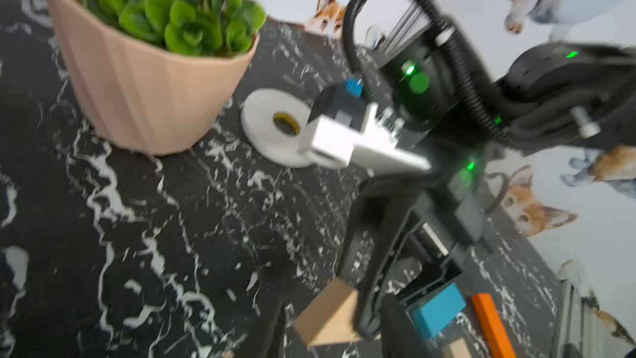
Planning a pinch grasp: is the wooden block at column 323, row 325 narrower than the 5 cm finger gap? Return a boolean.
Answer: True
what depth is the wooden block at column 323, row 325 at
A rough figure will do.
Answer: 15 cm
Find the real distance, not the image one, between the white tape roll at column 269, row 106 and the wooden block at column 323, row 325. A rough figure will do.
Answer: 27 cm
